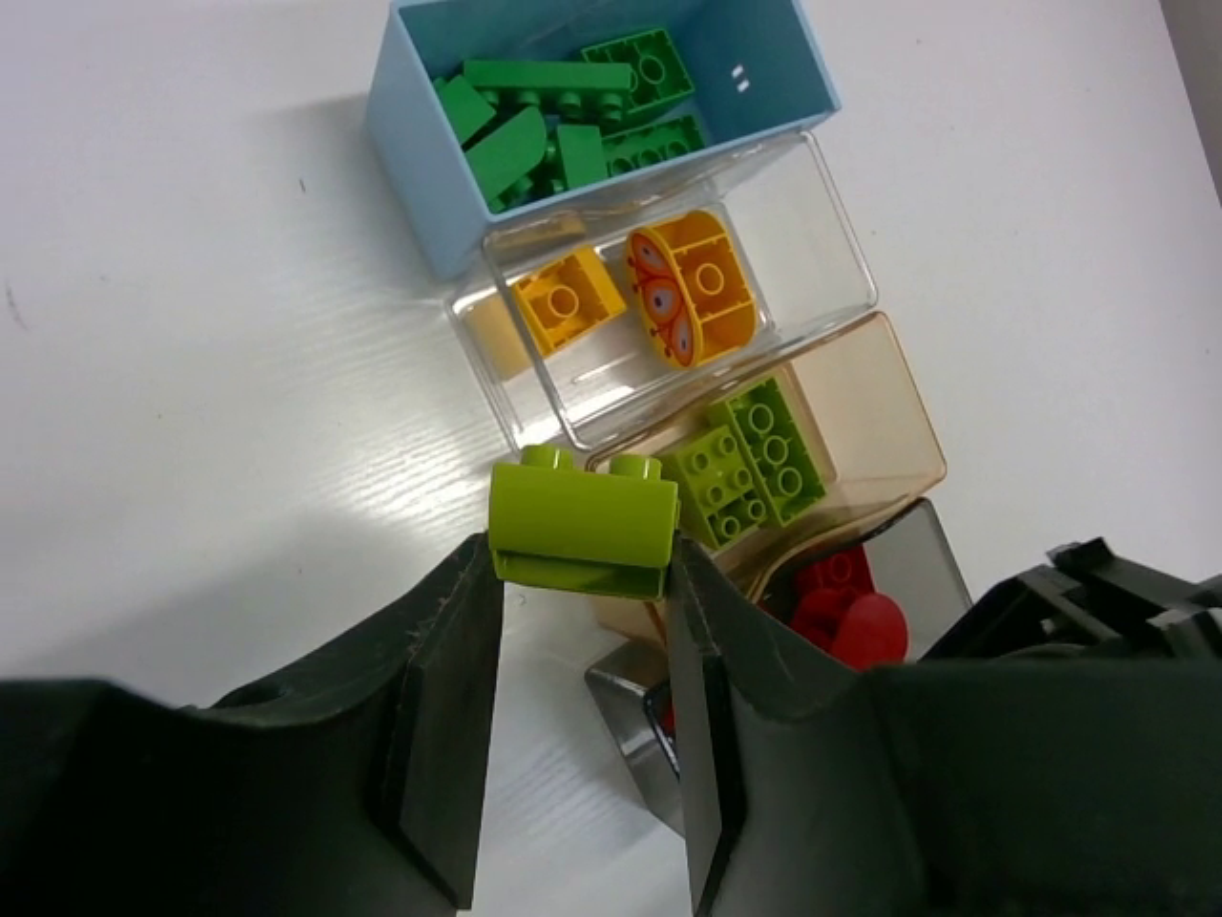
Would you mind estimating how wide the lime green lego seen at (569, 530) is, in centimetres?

3.1 centimetres.

